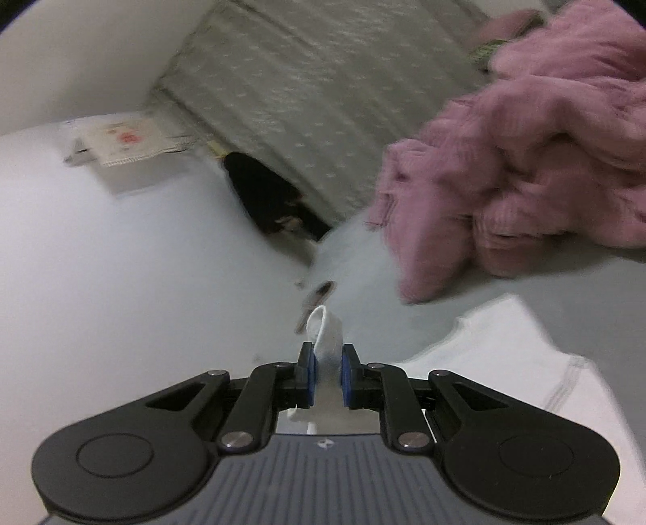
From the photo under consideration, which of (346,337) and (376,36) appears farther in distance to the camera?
(376,36)

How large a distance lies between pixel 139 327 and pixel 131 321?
5.0cm

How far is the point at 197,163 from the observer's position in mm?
2371

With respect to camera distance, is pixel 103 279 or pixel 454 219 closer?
pixel 454 219

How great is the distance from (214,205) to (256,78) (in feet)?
3.752

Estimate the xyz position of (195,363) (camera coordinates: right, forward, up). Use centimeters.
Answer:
(-64.9, 136.6, -41.8)

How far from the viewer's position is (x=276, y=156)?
2.374 metres

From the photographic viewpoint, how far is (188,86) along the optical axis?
2.119m

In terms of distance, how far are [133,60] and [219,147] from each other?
114.6 centimetres

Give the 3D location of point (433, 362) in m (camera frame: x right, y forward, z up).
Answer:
(0.148, 0.386, -0.113)

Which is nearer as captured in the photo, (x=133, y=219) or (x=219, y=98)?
(x=133, y=219)

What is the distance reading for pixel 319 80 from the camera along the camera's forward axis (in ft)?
6.617

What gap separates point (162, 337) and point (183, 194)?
118.5 cm

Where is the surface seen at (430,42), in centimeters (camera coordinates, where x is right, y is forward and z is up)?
(82.7, 170.5, 186.9)

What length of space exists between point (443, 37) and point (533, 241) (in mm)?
2381

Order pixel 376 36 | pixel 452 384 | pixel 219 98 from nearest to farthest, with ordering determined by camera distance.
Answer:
1. pixel 452 384
2. pixel 376 36
3. pixel 219 98

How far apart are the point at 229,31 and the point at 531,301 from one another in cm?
286.2

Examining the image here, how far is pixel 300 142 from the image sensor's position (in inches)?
90.46

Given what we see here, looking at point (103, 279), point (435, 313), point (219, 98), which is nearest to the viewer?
point (435, 313)

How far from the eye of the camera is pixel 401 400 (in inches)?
2.99

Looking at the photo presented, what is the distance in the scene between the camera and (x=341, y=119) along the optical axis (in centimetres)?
216.2

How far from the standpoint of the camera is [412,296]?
54.8cm

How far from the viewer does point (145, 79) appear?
1.767m
